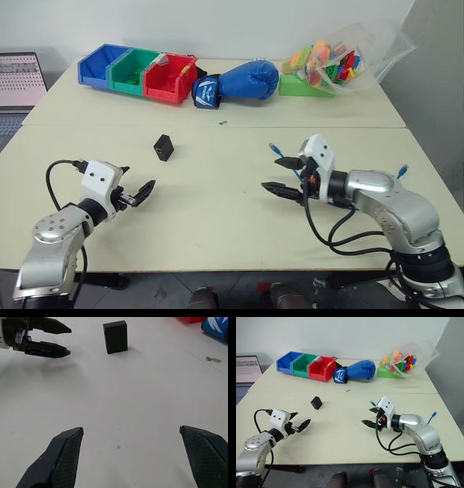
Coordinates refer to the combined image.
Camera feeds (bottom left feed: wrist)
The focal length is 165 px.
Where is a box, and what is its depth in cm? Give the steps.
Location: (115, 337)
Edges: (104, 338), (127, 335)
Size in the image = sqrt((127 - 104)^2 + (338 - 335)^2) = 23 px
Actual size ≈ 4.5 cm
Distance = focal length * actual size / size in the image = 165 * 4.5 / 23 = 32.3 cm
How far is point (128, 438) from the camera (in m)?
0.20
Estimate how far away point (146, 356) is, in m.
0.32
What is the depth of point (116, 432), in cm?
21.0
